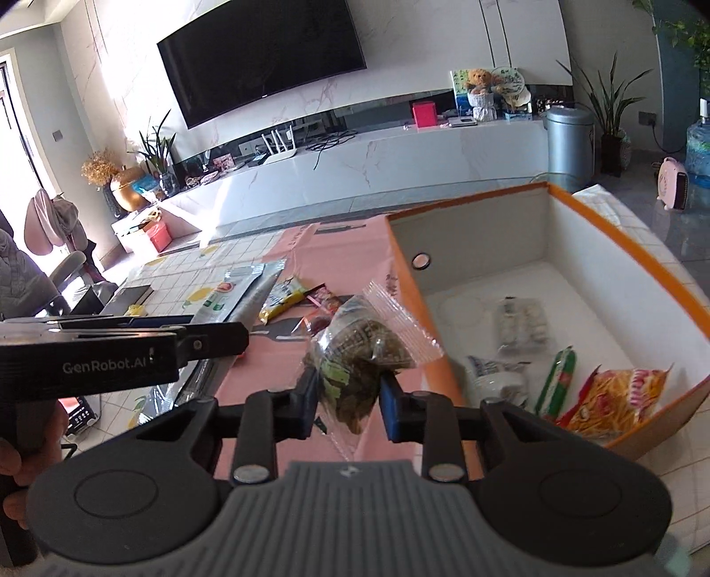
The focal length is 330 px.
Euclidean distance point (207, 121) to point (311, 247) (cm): 186
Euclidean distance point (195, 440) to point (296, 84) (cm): 192
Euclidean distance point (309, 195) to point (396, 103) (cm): 74
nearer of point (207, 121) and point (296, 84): point (296, 84)
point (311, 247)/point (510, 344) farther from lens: point (311, 247)
